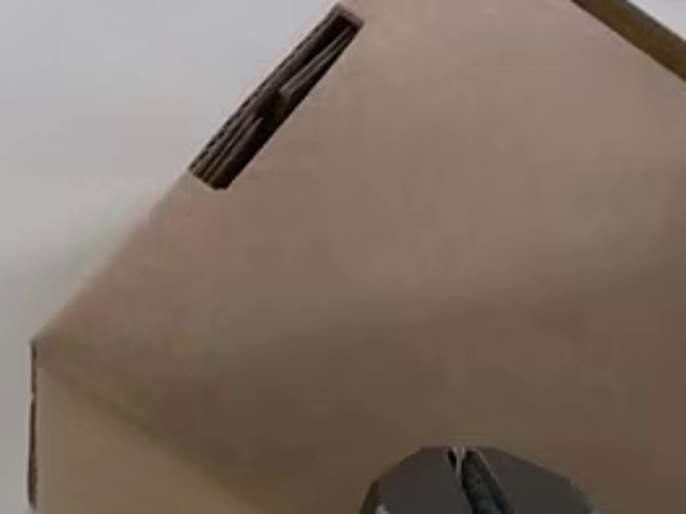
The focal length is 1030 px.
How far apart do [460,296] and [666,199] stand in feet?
0.11

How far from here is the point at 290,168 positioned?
11.1cm

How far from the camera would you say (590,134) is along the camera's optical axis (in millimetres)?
125

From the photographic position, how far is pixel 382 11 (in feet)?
0.42

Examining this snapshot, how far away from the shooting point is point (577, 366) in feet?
0.36

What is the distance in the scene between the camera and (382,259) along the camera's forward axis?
0.355ft

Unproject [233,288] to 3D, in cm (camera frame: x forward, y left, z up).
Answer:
(10.1, 1.1, -0.3)

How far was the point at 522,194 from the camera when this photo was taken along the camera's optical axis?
0.12 m

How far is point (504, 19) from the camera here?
0.13 metres

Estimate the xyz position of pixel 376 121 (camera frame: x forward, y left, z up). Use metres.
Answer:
(0.118, -0.004, 0.015)

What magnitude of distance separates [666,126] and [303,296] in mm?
55

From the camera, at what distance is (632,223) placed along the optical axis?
0.12 metres

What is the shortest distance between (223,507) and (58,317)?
0.02m

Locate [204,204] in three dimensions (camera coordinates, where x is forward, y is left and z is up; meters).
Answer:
(0.105, 0.014, 0.005)

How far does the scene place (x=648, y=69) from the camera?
0.435ft

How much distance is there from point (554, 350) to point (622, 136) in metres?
0.03
